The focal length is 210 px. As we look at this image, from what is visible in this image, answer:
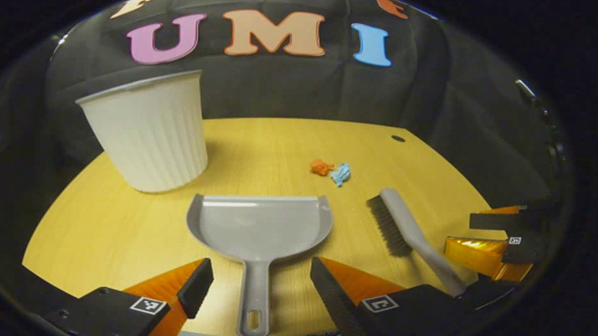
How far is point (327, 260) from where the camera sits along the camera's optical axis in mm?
134

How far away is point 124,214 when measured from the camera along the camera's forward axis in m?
0.243

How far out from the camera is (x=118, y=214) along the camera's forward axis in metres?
0.241

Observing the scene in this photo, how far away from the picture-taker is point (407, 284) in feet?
0.662

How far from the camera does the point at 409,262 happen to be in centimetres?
23.2

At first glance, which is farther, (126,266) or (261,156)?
(261,156)

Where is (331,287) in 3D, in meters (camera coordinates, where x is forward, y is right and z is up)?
(0.101, 0.023, -0.079)

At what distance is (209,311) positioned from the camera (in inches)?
5.93

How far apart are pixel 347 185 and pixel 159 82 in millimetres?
360

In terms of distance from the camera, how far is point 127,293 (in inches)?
2.06

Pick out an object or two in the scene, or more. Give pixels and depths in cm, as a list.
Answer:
- white ribbed bin [147,132]: 22.4 cm
- broom [409,235]: 23.1 cm
- grey dustpan [261,225]: 26.4 cm

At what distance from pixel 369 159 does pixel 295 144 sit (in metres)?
0.188

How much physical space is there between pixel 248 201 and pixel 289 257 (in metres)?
0.122

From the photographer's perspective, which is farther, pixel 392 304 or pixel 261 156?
pixel 261 156

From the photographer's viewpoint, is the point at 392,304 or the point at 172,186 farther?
the point at 172,186

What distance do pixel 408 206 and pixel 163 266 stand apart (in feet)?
1.354

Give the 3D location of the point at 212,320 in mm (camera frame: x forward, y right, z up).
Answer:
(141, -83, -182)

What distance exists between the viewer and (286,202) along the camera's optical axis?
29.8cm
